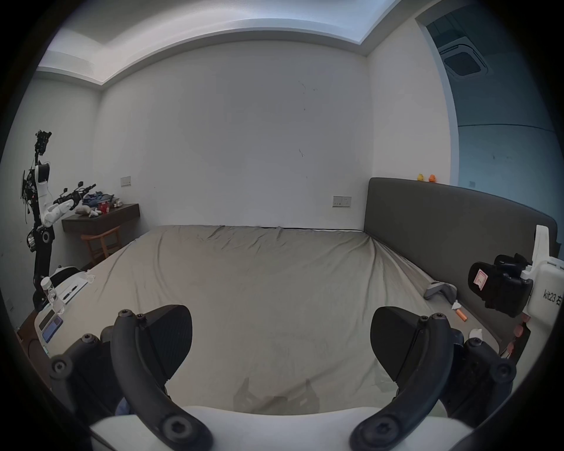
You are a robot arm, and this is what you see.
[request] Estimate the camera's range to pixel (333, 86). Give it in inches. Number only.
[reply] 43.5
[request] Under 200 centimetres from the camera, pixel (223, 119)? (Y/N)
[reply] Y
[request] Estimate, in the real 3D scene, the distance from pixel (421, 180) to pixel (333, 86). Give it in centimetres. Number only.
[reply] 109.9
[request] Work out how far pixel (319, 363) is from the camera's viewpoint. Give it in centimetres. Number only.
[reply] 34.2
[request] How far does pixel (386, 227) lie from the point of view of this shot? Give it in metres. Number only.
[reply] 1.097
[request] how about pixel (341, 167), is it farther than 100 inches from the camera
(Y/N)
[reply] N
